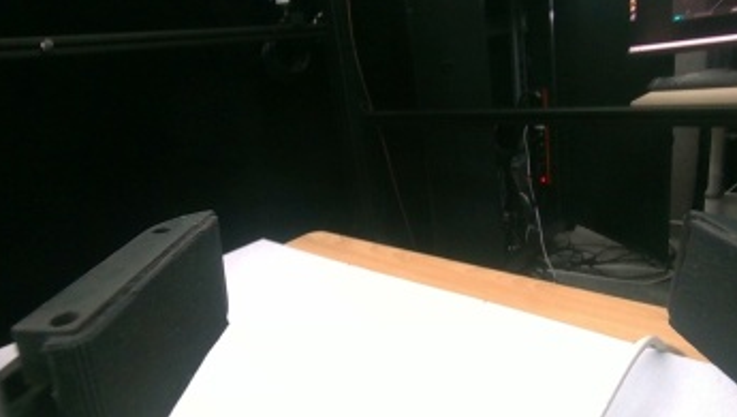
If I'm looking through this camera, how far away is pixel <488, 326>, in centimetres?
42.8 centimetres

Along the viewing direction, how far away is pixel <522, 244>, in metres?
1.978 metres

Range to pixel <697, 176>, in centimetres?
159.0 centimetres

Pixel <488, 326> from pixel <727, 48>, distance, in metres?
1.474 metres

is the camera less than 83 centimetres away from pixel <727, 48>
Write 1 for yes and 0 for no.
0

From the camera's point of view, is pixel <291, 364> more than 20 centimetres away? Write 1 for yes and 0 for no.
1

